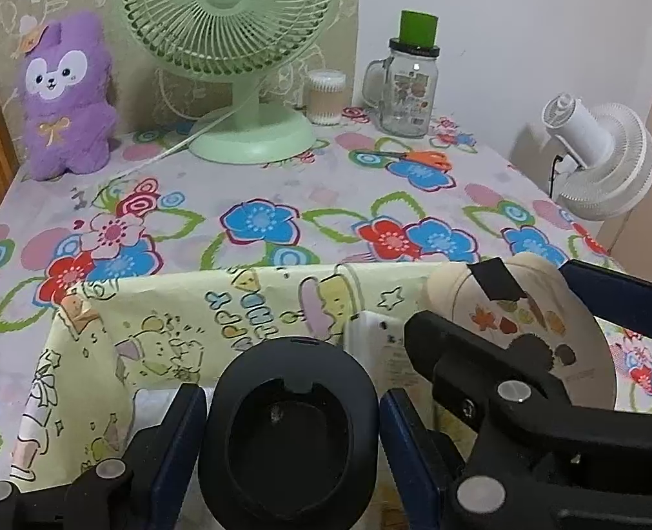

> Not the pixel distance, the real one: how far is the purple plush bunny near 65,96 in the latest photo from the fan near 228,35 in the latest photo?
I'd say 0.228 m.
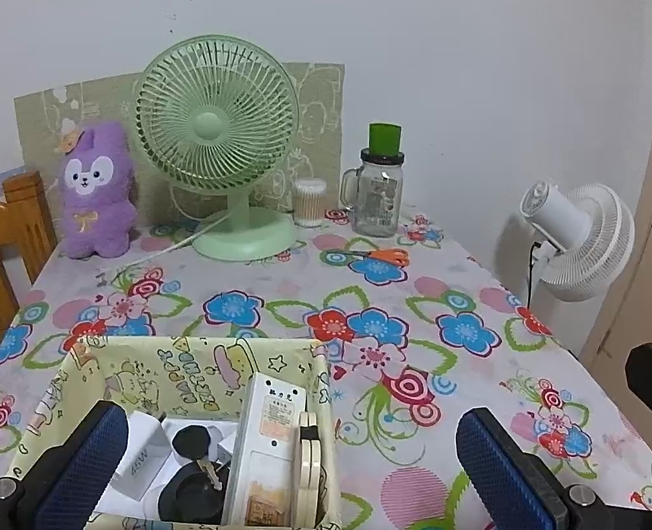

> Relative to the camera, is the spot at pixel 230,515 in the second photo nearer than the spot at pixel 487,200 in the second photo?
yes
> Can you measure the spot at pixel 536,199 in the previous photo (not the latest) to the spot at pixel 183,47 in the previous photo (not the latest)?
They're about 0.454 m apart.
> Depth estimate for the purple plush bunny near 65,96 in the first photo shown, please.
Somewhere near 0.375 m.
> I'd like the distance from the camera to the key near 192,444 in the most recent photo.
0.275 m, roughly.
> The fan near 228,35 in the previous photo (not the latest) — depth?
That's 0.324 m.
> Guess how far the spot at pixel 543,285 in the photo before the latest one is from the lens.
It's roughly 0.133 m from the lens.
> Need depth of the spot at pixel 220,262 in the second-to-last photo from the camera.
Somewhere near 0.325 m.
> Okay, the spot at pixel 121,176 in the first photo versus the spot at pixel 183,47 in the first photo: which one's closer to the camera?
The spot at pixel 183,47 in the first photo, by the look of it.
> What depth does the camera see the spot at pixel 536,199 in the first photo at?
Around 0.469 m.
